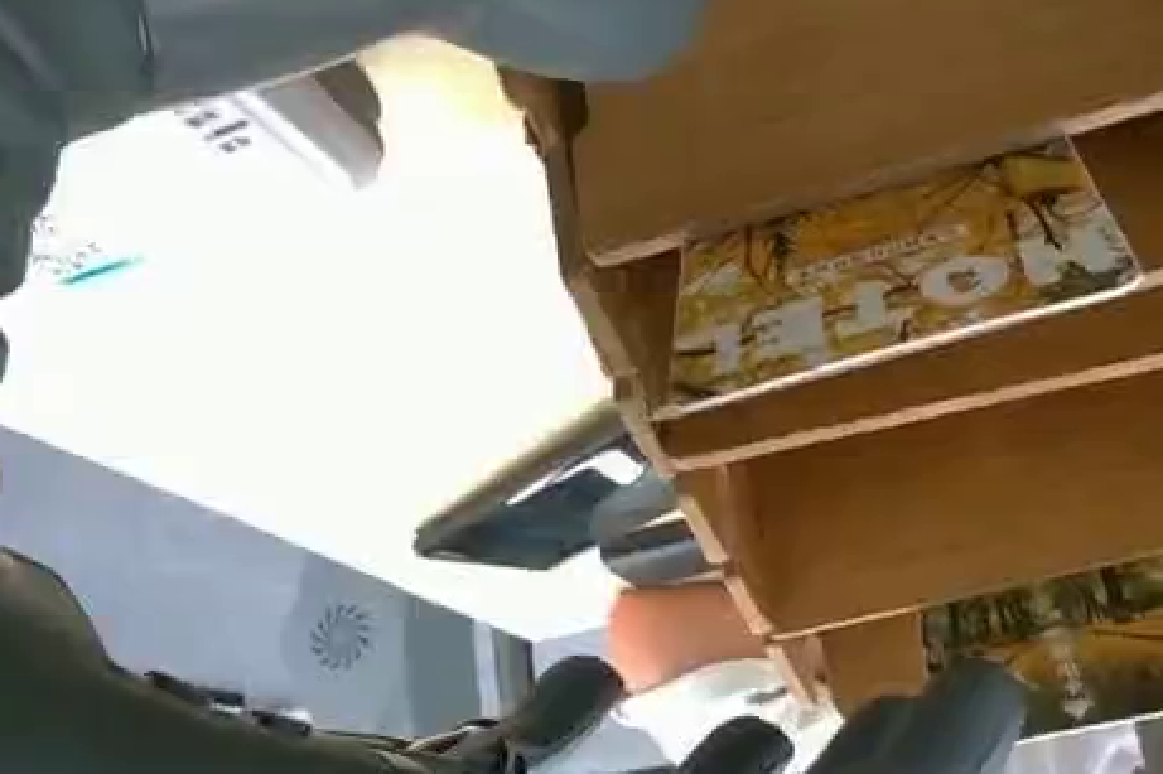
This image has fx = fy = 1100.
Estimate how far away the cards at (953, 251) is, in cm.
13.5
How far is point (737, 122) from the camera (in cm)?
15.7
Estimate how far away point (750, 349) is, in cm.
13.2
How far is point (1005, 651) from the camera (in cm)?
21.9
